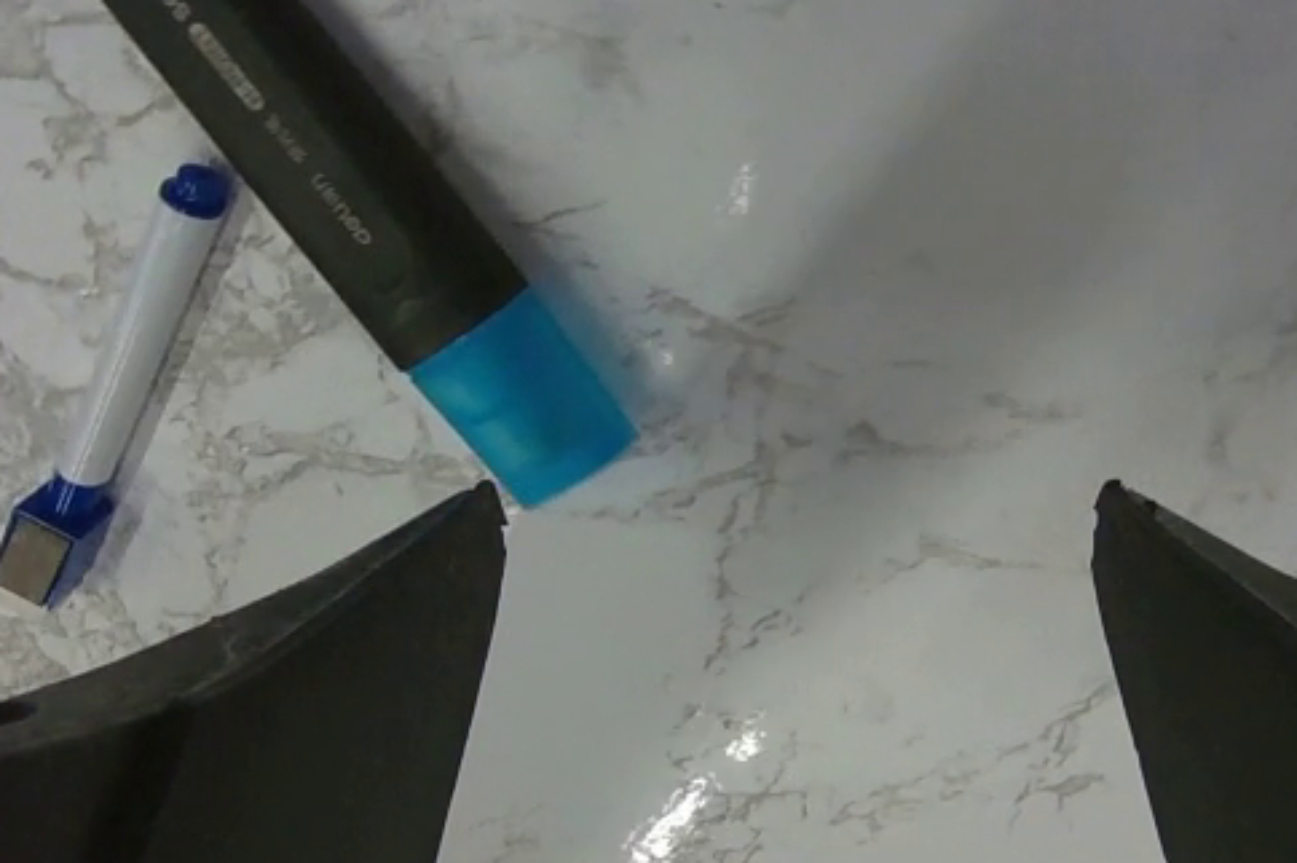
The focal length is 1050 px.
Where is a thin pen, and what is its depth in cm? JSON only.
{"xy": [116, 389], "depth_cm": 18.9}
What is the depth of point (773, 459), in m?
0.192
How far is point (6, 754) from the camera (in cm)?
6.4
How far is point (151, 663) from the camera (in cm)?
8.9
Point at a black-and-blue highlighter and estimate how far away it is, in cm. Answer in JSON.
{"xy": [357, 202], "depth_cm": 15.9}
